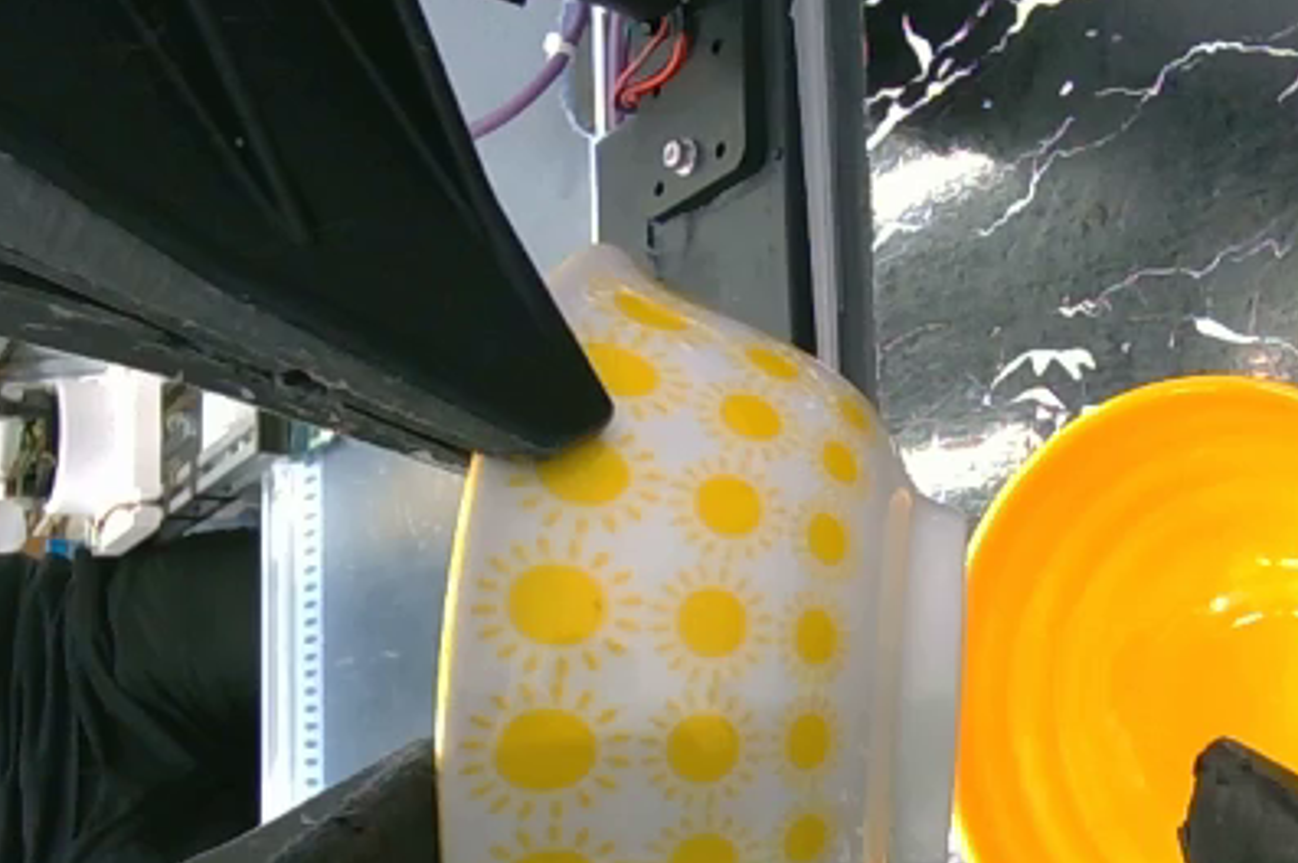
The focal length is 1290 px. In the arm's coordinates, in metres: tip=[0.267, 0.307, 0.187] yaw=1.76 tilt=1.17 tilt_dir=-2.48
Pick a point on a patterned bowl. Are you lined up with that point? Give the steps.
Patterned bowl: at (704, 655)
Spot straight below the gripper: (821, 772)
Gap right in the picture ≈ -0.002 m
Gap up in the picture ≈ 0.014 m
Picture right, in the arm's axes = (cos(yaw), sin(yaw)) = (cos(1.76), sin(1.76)) = (-0.188, 0.982)
Picture up, in the arm's axes = (-sin(yaw), cos(yaw)) = (-0.982, -0.188)
Move = gap right × picture right + gap up × picture up = -0.002 × (-0.188, 0.982) + 0.014 × (-0.982, -0.188) = (-0.013, -0.005) m
Goal = tip + move = (0.267, 0.307) + (-0.013, -0.005) = (0.254, 0.302) m
Length of the move = √((-0.013)² + (-0.005)²) = 0.014 m
Lined up (within 0.02 m)? 0.014 < 0.02, so yes
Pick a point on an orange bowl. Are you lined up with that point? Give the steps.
Orange bowl: at (1221, 560)
Spot straight below the gripper: (821, 772)
Gap right in the picture ≈ -0.033 m (as if seen from straight overhead; perspective puts the point's pixel right of the landing spot)
Gap up in the picture ≈ 0.040 m
Picture right, in the arm's axes = (cos(yaw), sin(yaw)) = (cos(1.76), sin(1.76)) = (-0.188, 0.982)
Picture up, in the arm's axes = (-sin(yaw), cos(yaw)) = (-0.982, -0.188)
Move = gap right × picture right + gap up × picture up = -0.033 × (-0.188, 0.982) + 0.040 × (-0.982, -0.188) = (-0.033, -0.040) m
Goal = tip + move = (0.267, 0.307) + (-0.033, -0.040) = (0.234, 0.267) m
Length of the move = √((-0.033)² + (-0.040)²) = 0.052 m
Lined up (within 0.02 m)? 0.052 ≥ 0.02, so no
